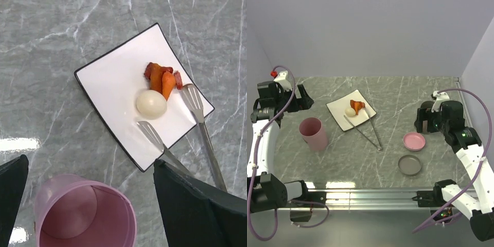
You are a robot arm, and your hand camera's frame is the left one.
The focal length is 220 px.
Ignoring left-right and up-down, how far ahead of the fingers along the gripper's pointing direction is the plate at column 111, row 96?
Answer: about 23.3 centimetres
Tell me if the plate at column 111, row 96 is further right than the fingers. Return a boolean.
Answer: true
